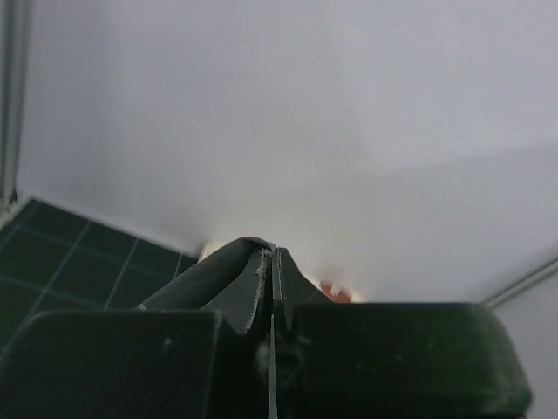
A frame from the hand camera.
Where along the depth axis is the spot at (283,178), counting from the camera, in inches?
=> 27.8 inches.
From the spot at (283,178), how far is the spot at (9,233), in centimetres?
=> 55.4 centimetres.
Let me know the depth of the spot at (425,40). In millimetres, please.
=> 551 millimetres.
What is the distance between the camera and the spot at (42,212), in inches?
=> 29.0 inches.
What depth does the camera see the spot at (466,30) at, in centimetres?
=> 54.3 centimetres.
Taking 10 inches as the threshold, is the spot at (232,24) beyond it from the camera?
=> Yes.
